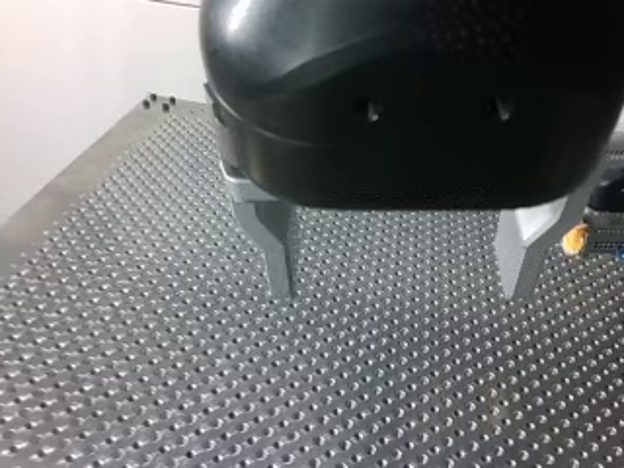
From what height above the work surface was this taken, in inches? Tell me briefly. The camera is at 15.1 inches.
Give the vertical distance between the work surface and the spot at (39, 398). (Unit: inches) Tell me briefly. Its height is 0.0 inches.
